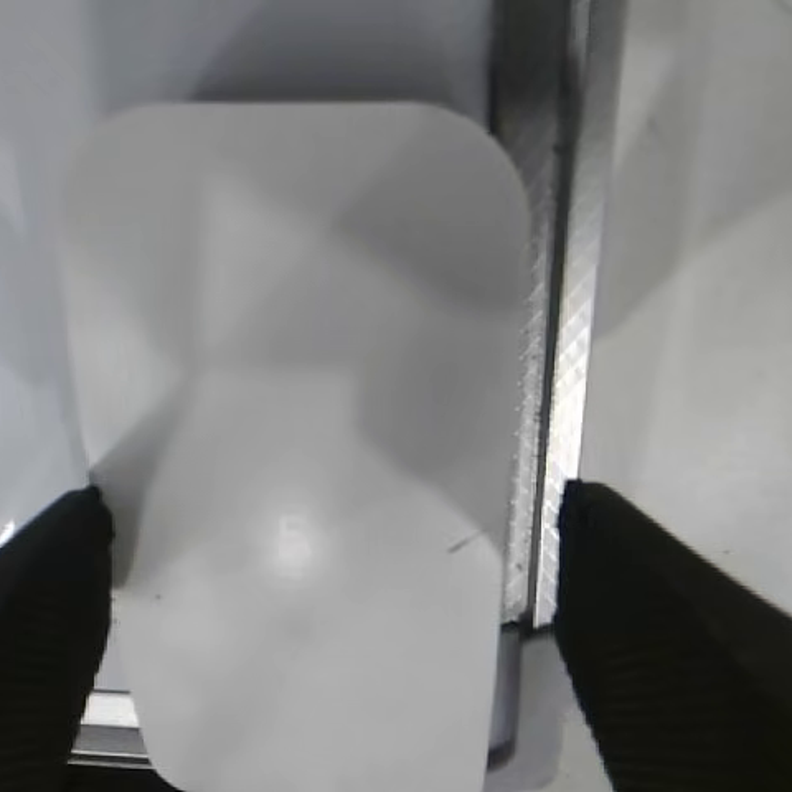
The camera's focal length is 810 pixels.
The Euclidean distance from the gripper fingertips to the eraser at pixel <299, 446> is 1.7 cm.
